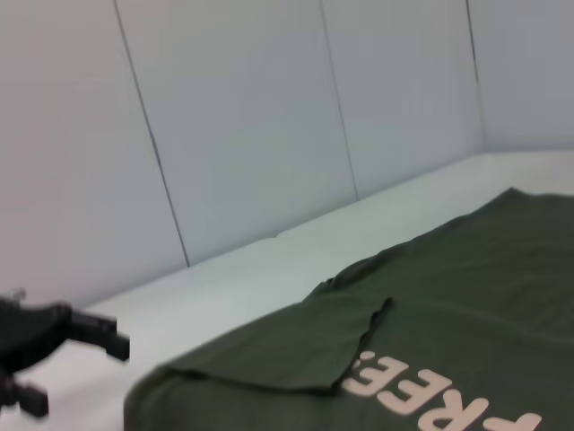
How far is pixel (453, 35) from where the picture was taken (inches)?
45.2 inches
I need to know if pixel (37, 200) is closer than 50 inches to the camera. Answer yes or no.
Yes
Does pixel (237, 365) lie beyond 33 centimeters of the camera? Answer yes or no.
Yes
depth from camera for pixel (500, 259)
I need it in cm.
60.9 centimeters
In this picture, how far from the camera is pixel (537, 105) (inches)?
43.1 inches
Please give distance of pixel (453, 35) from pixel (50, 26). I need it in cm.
78.2 centimeters
